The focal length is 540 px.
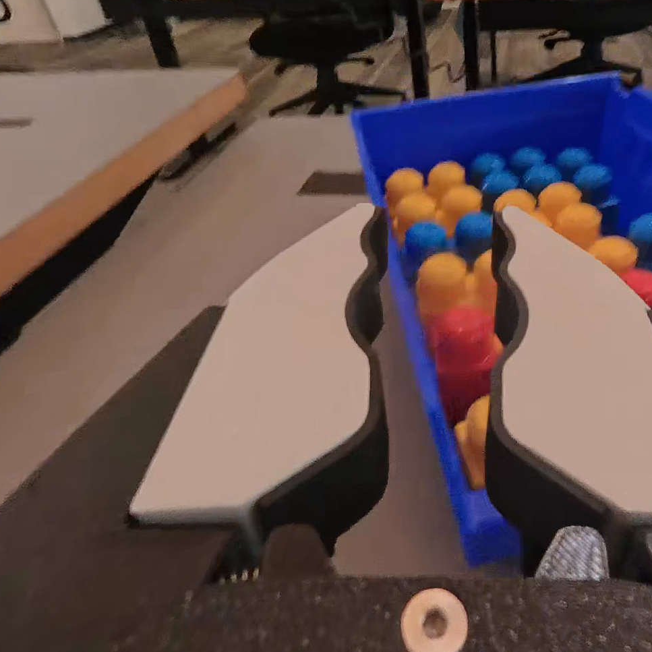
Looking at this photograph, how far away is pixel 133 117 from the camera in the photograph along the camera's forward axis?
1.861ft

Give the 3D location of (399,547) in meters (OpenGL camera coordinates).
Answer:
(0.037, -0.095, -0.255)

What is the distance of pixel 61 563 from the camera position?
68mm

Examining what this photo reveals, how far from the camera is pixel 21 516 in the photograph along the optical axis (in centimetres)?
7.3

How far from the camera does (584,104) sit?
0.374 meters

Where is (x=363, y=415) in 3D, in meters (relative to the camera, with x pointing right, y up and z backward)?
(0.006, -0.011, -0.077)

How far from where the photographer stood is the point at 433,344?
0.272m

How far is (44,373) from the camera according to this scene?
0.401 m

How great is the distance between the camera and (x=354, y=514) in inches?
3.13

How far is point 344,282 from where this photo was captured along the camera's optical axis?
9.9cm

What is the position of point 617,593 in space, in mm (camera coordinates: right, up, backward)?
(28, -25, -51)

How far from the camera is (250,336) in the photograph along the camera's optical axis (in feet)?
0.301
